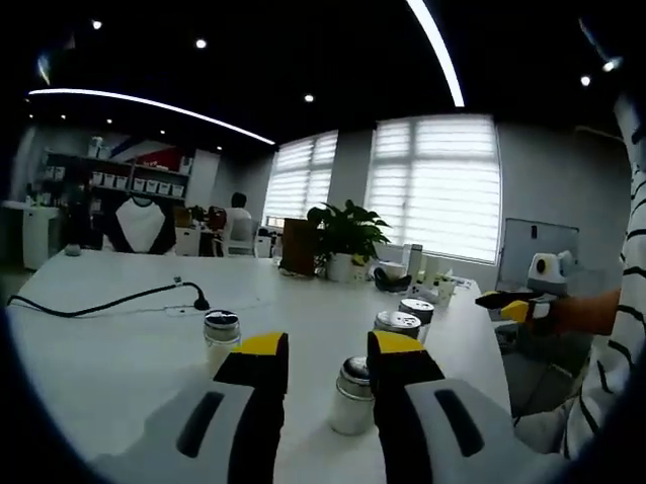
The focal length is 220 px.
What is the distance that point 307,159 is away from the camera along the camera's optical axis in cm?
361.3

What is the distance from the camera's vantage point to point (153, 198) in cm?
332.3

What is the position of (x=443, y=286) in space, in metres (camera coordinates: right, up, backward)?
(0.465, -0.172, -0.715)

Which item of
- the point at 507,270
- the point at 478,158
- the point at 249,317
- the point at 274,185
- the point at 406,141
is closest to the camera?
the point at 249,317

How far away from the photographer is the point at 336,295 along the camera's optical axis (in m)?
0.709

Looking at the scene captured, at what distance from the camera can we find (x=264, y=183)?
14.367 feet

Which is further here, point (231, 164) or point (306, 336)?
point (231, 164)

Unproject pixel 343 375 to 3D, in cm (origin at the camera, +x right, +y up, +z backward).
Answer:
(1.7, -11.7, -16.1)

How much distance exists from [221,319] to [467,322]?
0.651 metres

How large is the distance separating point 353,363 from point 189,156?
536.8cm

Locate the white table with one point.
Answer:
(120, 353)

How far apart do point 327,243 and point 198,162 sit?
4.733 metres

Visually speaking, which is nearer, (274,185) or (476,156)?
(476,156)

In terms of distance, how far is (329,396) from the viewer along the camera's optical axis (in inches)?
8.66

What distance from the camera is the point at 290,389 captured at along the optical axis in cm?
22.4

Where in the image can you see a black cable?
(111, 302)

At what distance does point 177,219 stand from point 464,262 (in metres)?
3.447

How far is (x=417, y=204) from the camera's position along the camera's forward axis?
2.275 m

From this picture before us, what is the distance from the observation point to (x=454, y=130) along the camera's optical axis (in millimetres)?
1948
